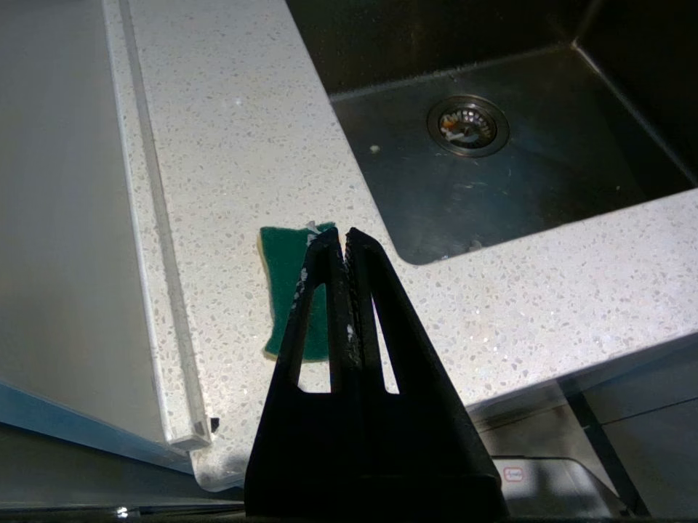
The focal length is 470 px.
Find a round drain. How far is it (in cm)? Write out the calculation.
Position in the image: (467, 124)
Edges: (427, 126), (507, 126)
Size in pixels = 507 - 427 = 80 px
Actual size ≈ 11.6 cm
Distance from the camera = focal length × actual size / size in pixels = 470 × 11.6 / 80 = 68.2 cm
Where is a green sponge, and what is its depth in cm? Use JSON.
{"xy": [283, 242], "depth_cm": 33.7}
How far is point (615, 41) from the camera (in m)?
0.67
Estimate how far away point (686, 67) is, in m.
0.58
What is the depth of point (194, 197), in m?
0.36
